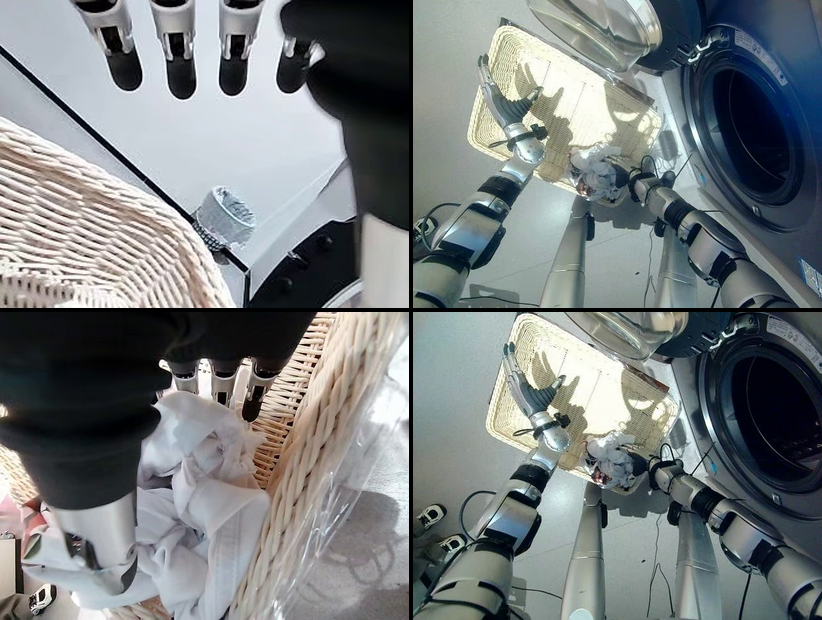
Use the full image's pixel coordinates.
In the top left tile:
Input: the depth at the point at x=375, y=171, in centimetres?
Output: 6.2
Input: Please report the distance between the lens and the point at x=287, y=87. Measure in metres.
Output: 0.169
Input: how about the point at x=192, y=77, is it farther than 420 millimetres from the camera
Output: no
